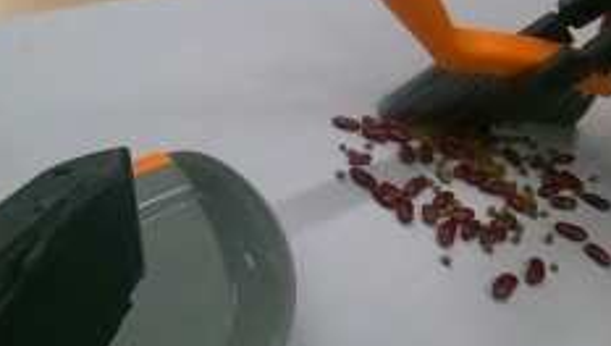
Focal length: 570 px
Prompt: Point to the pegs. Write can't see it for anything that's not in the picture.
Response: can't see it

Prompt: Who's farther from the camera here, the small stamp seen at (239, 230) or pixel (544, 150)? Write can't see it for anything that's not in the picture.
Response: can't see it

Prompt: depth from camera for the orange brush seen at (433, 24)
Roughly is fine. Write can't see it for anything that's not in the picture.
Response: 11 inches.

